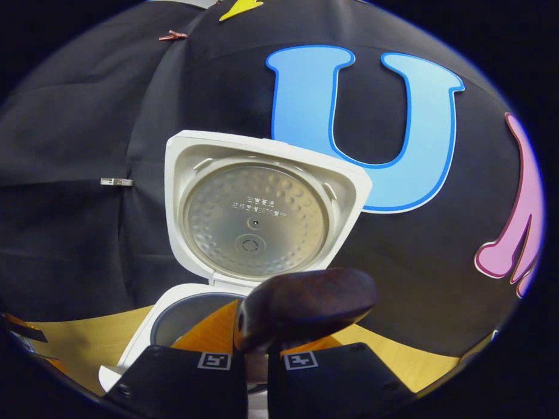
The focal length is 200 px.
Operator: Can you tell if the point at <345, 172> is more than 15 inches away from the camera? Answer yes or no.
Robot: no
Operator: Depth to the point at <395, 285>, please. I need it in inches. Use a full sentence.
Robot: The z-distance from the camera to the point at <395, 285> is 11.2 inches.
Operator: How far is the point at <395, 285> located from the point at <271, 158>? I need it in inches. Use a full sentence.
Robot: The direct distance between the point at <395, 285> and the point at <271, 158> works out to 12.7 inches.
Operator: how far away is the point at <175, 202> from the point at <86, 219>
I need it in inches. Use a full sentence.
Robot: The distance of the point at <86, 219> from the point at <175, 202> is about 14.6 inches.
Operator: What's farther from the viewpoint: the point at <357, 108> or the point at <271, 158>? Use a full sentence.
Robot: Between the point at <357, 108> and the point at <271, 158>, the one lying at greater depth is the point at <357, 108>.
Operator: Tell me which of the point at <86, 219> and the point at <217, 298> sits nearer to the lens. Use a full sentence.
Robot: Between the point at <86, 219> and the point at <217, 298>, the lens is nearest to the point at <217, 298>.
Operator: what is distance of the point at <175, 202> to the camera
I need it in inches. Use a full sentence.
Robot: Along the camera's viewing axis, the point at <175, 202> is 8.0 inches out.
